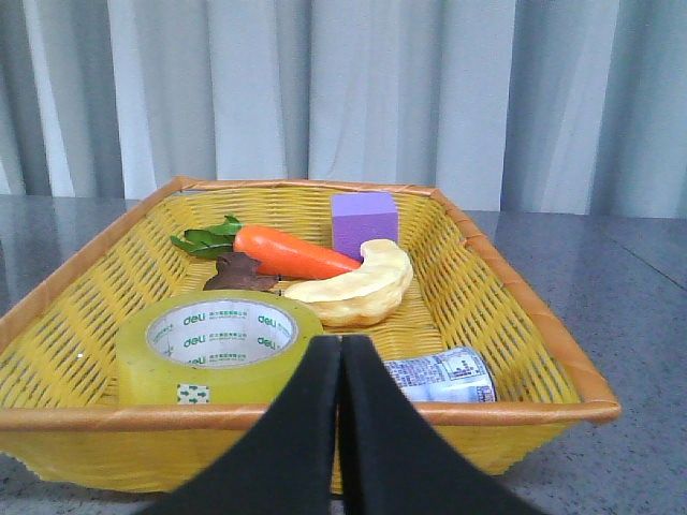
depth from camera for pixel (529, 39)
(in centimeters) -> I'd estimate 68.5cm.
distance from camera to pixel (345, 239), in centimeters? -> Roughly 45.7cm.
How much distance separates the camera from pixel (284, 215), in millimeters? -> Approximately 530mm.
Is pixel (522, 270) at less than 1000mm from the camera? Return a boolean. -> True
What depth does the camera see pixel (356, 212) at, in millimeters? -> Its depth is about 454mm.
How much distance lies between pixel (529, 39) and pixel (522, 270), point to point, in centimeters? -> approx 33.8cm
